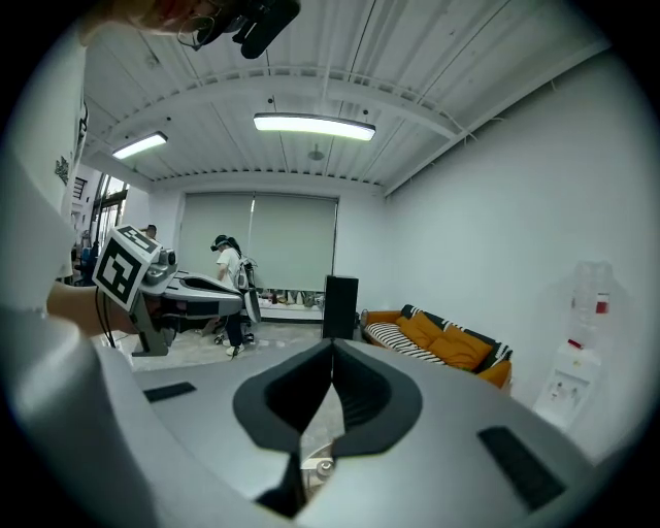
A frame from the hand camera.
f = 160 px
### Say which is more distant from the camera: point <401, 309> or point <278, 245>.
point <278, 245>

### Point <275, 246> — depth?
approximately 3.09 m

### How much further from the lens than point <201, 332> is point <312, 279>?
approximately 1.28 m

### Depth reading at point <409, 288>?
approximately 2.38 m

